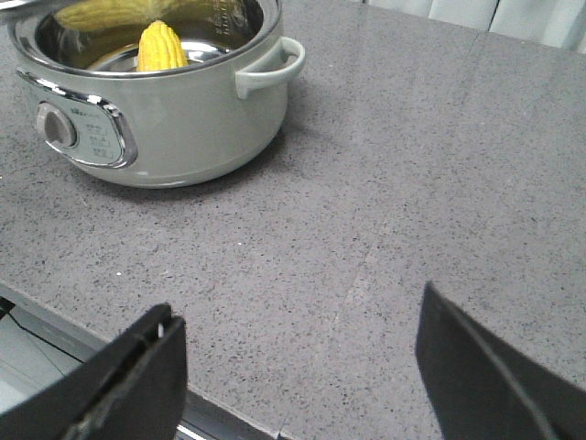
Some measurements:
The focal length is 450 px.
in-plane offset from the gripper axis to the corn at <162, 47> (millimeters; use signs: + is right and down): -131, -64
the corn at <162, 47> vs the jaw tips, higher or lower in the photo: higher
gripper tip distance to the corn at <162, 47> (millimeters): 399
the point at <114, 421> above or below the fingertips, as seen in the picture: below
